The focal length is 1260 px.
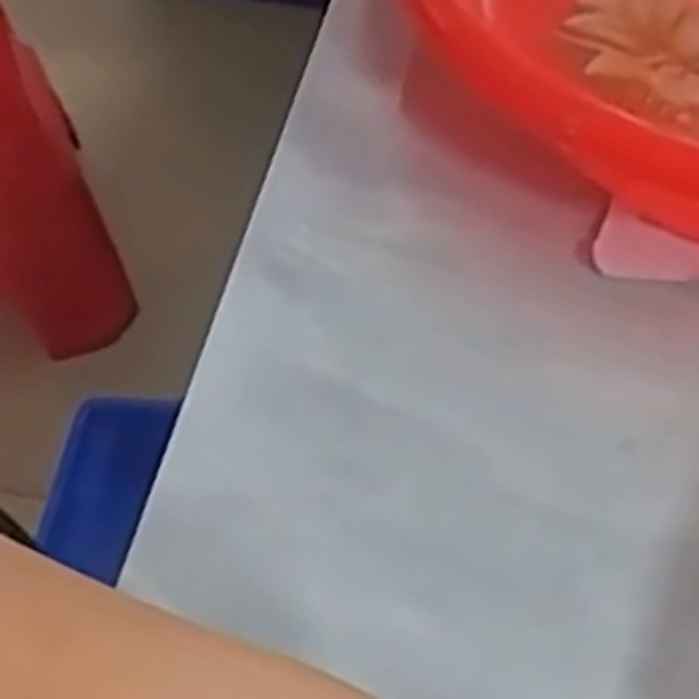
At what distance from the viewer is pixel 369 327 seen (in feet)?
0.697

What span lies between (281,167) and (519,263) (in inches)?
1.99

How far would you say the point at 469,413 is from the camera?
19.7 centimetres

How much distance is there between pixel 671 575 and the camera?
0.175 m

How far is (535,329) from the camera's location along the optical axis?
0.679 ft

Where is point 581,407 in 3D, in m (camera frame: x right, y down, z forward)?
(0.036, 0.009, 0.196)

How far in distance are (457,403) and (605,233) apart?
0.146ft

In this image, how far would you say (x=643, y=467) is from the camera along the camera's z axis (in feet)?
0.612

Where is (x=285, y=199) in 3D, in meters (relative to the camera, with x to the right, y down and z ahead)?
(-0.011, -0.027, 0.235)

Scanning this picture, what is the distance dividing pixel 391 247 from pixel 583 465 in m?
0.059

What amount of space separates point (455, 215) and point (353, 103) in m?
0.039

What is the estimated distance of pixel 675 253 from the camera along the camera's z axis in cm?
21.5

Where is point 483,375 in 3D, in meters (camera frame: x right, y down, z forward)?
(0.022, 0.004, 0.202)

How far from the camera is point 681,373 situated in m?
0.199

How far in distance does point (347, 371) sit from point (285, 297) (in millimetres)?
19

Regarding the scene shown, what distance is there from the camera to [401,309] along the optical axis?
0.704 feet

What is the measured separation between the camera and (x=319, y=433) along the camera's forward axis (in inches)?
7.84
